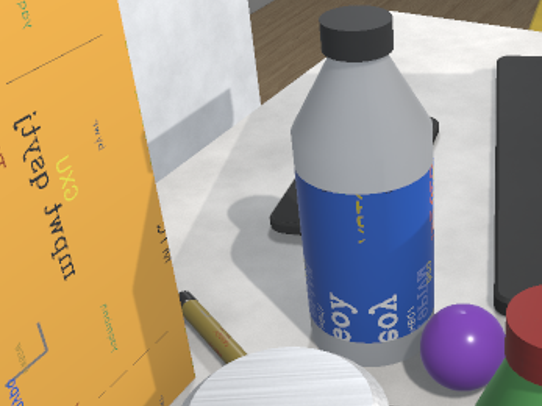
the spot at pixel <14, 394> distance from lens ... 33 centimeters.
depth margin the spot at pixel <530, 220> over the spot at pixel <308, 135> ... 12 centimeters.
far object the spot at pixel <69, 364> vs the spot at pixel <517, 289> ... The spot at pixel <517, 289>.
